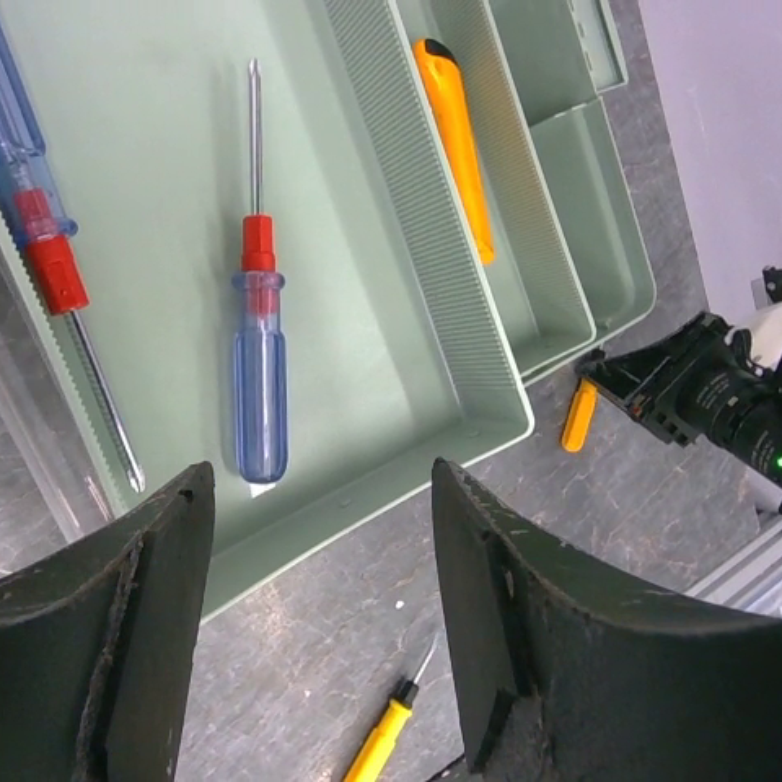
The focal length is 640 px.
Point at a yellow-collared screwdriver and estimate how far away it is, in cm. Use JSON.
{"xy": [377, 750], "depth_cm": 48.5}
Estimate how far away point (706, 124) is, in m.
0.666
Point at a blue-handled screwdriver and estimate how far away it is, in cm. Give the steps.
Location: (261, 395)
Edges: (253, 59), (262, 482)
Apparent span = √((262 - 253)² + (482 - 59)²) = 423 px
True span ≈ 16.9 cm
Depth = focal length × true span / apparent span = 640 × 16.9 / 423 = 25.6 cm
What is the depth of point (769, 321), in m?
0.477
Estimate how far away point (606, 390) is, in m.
0.550
